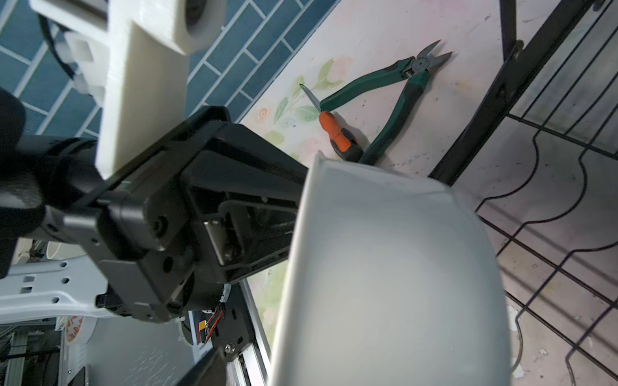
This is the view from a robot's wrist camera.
**I'm checking: the spot at (248,328) further than 30 centimetres from the camera? Answer yes or no.**
yes

**Between the spot at (162,293) and the spot at (122,376), how far is it?**
approx. 55.5 centimetres

**At what distance from the camera does the spot at (166,229) appear?**
approx. 11.2 centimetres

**Is the spot at (162,293) nearer than 5.6 centimetres to the camera or not? Answer yes or no.**
no

**Is the spot at (325,33) more than 99 centimetres from where the picture was taken? Answer yes or no.**
no

**With the spot at (75,219) as zero, what's the depth of the spot at (566,326)?**
approx. 9.4 centimetres

**Could you estimate how far the spot at (122,376) is from the camera?**
approx. 52.0 centimetres

**Determine the distance from the spot at (566,326) to the spot at (166,229).**
approx. 28.1 centimetres

